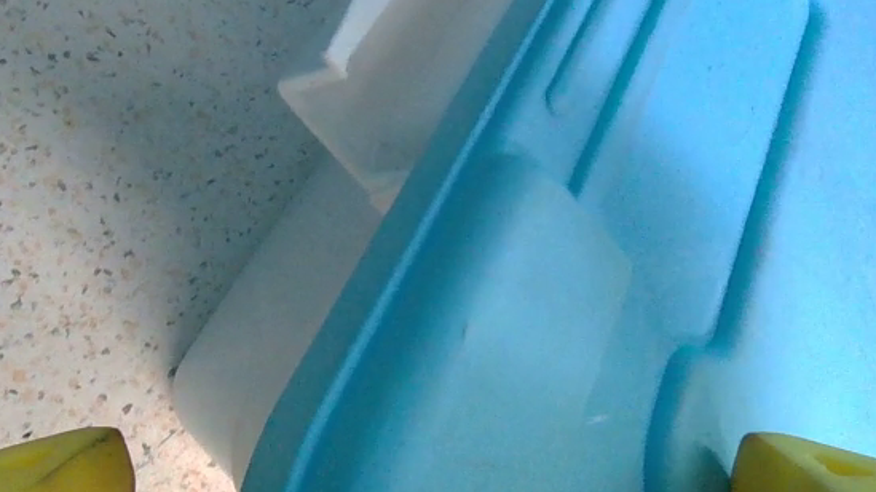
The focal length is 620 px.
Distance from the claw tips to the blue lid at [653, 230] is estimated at 4.8 cm.
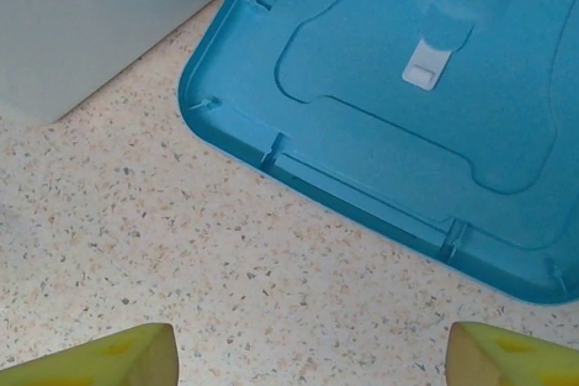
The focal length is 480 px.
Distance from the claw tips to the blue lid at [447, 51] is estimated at 22.0 cm.
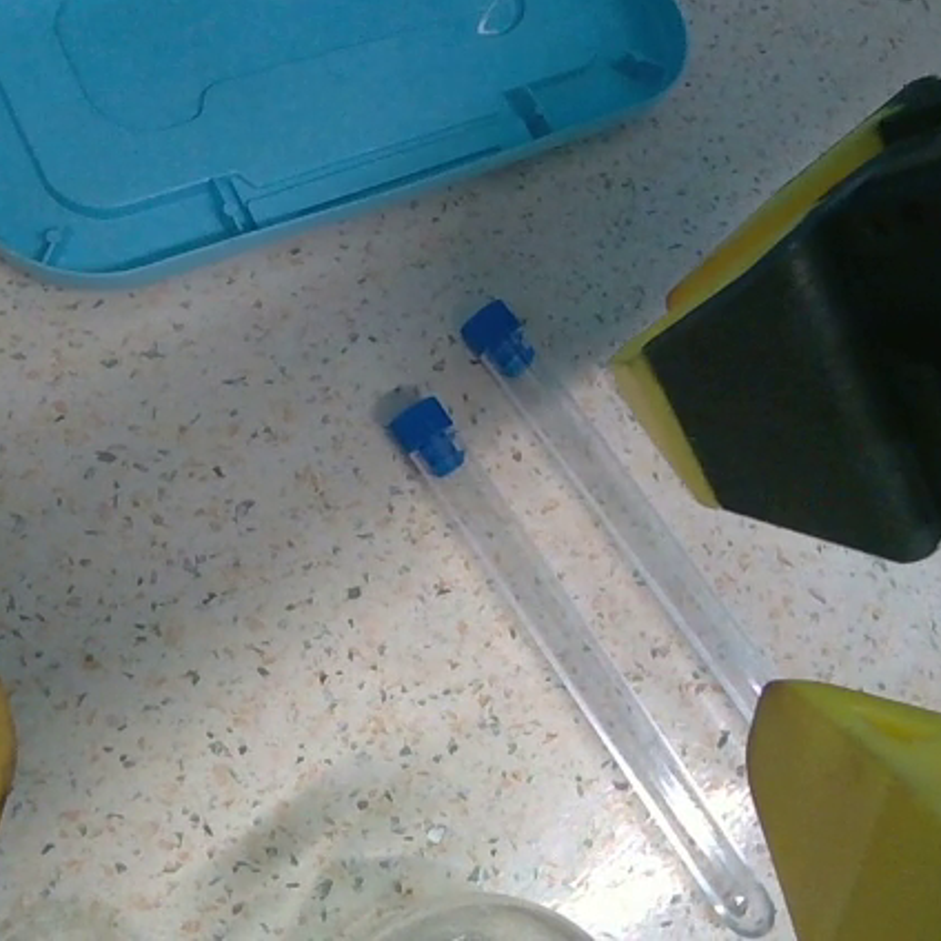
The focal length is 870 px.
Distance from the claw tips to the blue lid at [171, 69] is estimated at 22.6 cm.
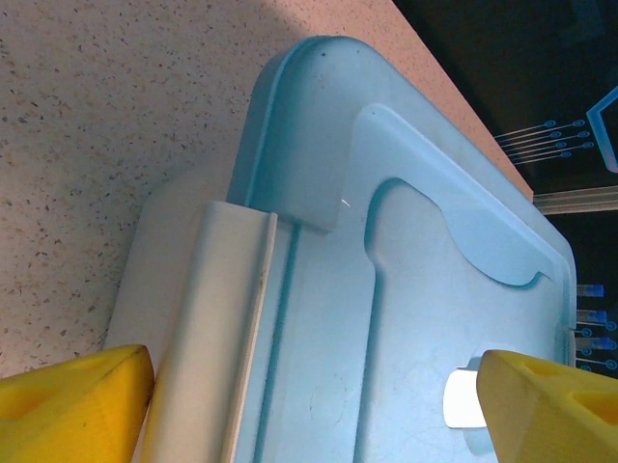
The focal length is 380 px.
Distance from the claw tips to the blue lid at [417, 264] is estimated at 6.9 cm.
